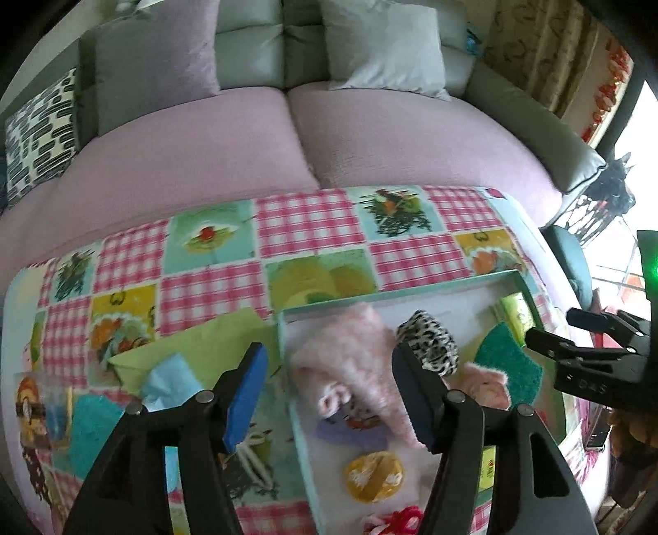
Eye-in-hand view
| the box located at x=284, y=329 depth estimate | 211 millimetres |
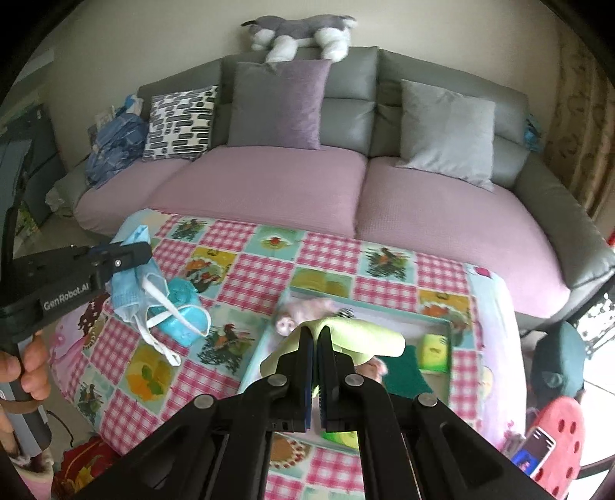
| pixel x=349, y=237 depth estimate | 576 millimetres |
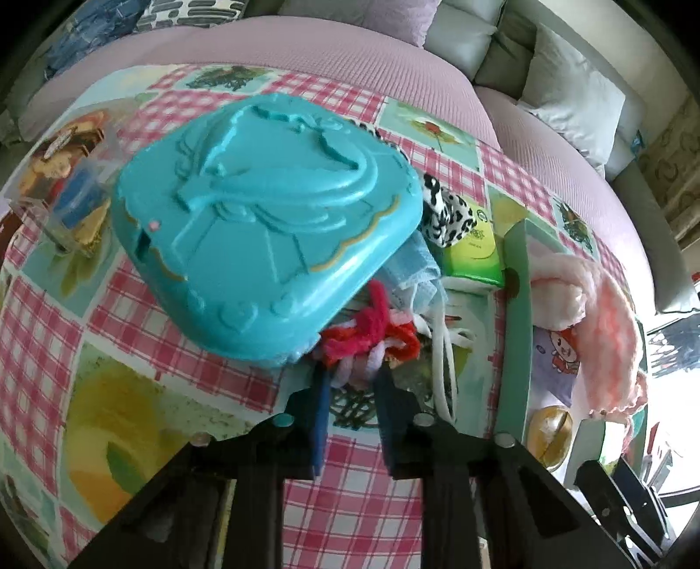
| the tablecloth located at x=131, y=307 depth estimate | 112 millimetres |
